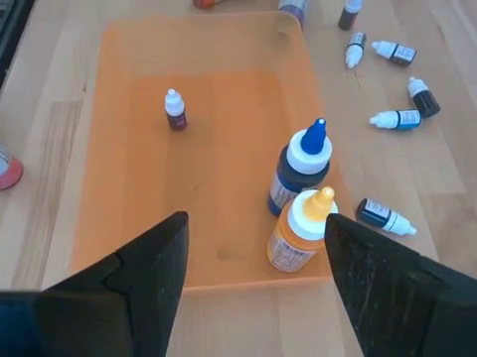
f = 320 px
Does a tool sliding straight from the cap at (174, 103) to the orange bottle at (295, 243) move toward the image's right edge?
yes
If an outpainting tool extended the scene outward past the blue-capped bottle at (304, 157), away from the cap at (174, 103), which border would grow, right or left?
right
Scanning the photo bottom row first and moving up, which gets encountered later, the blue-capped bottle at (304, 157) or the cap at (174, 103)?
the cap
